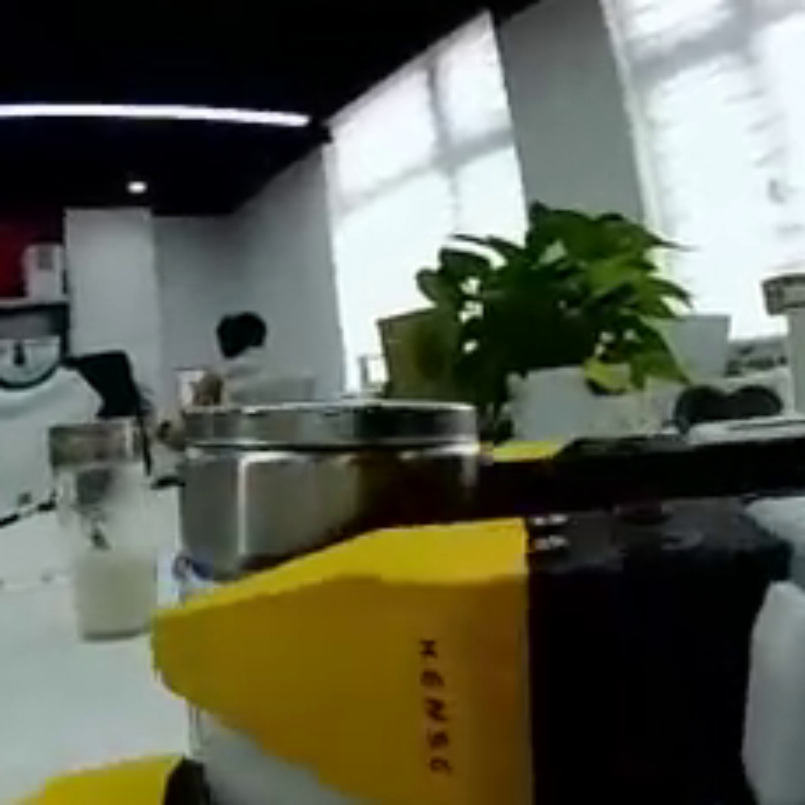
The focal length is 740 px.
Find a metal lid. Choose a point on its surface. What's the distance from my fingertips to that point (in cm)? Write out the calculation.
Where the fingertips would meet: pixel (332, 719), depth ~ 12.4 cm
Metal lid: pixel (320, 425), depth ~ 9.0 cm
Forward = object depth - fingertip depth = 9.0 - 12.4 = -3.4 cm
Right of the fingertips ~ -0.1 cm
Down from the fingertips ~ -5.2 cm
Straight-line distance = sqrt(forward**2 + right**2 + down**2) = sqrt((-3.4)**2 + (-0.1)**2 + (-5.2)**2) = 6.2 cm
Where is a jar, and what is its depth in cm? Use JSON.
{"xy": [103, 509], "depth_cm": 37.8}
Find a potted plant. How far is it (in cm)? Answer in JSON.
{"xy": [561, 309], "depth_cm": 92.0}
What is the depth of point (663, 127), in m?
2.40
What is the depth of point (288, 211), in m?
4.89
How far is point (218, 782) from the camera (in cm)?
9.4
